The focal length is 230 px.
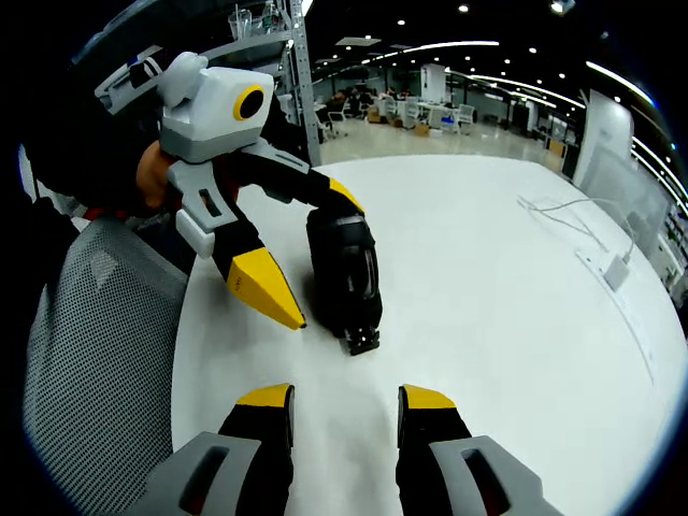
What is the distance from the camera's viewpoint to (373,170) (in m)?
0.44

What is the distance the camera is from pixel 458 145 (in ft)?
9.20

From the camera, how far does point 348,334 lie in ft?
0.57

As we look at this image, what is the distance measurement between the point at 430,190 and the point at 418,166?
0.13 meters

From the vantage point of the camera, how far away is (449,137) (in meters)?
3.17

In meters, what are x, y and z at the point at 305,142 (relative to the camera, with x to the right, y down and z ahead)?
(-0.197, -0.619, 0.931)

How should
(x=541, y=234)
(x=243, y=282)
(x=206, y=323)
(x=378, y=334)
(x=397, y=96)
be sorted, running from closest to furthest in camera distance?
(x=243, y=282)
(x=378, y=334)
(x=206, y=323)
(x=541, y=234)
(x=397, y=96)

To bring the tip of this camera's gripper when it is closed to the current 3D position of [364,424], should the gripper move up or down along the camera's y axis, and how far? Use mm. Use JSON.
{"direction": "down", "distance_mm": 40}

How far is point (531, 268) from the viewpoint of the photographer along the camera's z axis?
209 mm

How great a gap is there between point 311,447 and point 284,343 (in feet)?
0.30

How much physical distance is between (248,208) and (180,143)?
1.018 ft

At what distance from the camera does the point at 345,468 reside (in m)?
0.11

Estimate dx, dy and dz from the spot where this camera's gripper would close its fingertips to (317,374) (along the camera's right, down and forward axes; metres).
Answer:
(-0.027, 0.015, 0.034)

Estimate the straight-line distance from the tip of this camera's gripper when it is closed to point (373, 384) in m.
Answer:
0.04

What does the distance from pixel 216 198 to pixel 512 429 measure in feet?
0.83

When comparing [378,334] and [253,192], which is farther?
[253,192]

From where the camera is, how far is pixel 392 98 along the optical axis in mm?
3351

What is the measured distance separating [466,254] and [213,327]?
0.28m

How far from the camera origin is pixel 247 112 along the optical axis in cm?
10.4

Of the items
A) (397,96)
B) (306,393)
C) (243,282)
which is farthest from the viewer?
(397,96)

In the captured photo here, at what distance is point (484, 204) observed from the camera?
31.3 centimetres

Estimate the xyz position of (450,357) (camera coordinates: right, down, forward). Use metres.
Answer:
(0.080, 0.065, 0.156)

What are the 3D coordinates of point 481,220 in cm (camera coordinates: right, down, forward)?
(19.1, -7.6, 28.0)

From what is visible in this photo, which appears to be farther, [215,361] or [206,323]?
[206,323]

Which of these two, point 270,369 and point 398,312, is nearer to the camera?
point 270,369

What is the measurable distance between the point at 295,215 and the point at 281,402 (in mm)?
299

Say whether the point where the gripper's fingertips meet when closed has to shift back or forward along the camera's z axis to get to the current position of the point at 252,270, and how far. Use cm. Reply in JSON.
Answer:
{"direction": "back", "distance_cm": 2.3}
